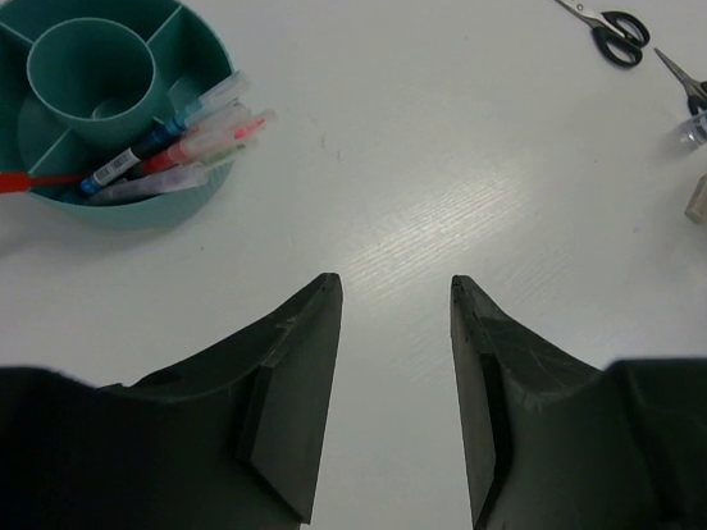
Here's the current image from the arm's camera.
The blue pen at (235, 85) lies ahead of the gripper tips, along the gripper axis, by 16.2 centimetres.
The lateral offset of the blue pen at (235, 85) from the gripper fingertips is 9.6 centimetres left.
I need to move sideways to line up with the teal organiser cup at (104, 56), and the move is 18.5 centimetres left.
The fingertips would come level with the teal organiser cup at (104, 56) after a forward move of 19.4 centimetres.
